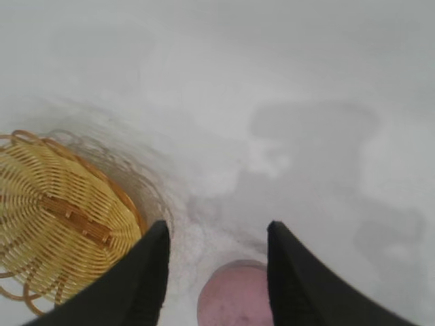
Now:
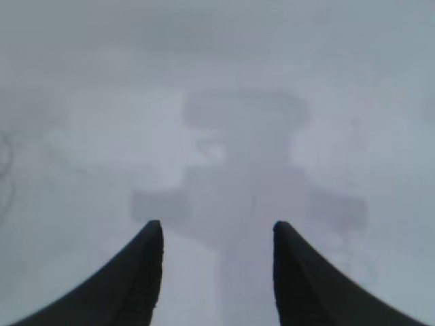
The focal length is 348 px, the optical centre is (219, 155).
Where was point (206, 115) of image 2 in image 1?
out of view
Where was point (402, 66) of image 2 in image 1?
out of view
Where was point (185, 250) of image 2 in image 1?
out of view
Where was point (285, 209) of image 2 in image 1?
out of view
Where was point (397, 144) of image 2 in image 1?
out of view
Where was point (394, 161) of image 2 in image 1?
out of view
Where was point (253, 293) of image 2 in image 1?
out of view
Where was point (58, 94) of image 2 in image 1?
[259, 225]
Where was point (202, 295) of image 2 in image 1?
out of view
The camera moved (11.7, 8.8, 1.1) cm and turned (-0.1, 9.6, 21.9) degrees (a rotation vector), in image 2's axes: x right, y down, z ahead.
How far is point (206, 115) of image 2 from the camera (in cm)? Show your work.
In image 1: out of view, so can't triangulate
Depth by eye ~ 24.2 cm
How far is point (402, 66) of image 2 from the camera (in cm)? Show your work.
In image 1: out of view, so can't triangulate
Depth by eye ~ 23.7 cm
